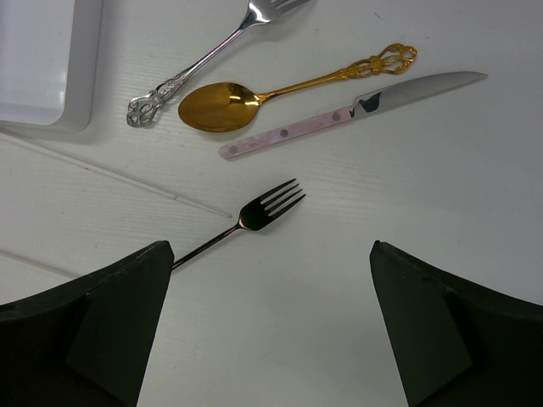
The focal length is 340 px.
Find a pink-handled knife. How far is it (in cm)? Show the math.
Location: (405, 92)
Opposite edges: (219, 152), (469, 72)
Size in the image = √((469 - 219)² + (152 - 72)²) = 262 px
Physical size ≈ 22.4 cm
Distance = focal length · physical size / size in the image = 340 · 22.4 / 262 = 29.1 cm
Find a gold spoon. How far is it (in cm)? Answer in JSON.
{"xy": [225, 106], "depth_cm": 27.0}
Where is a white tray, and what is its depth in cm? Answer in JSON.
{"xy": [47, 37], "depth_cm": 29.5}
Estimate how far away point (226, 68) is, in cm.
29.2
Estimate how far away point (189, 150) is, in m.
0.29
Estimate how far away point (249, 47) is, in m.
0.29
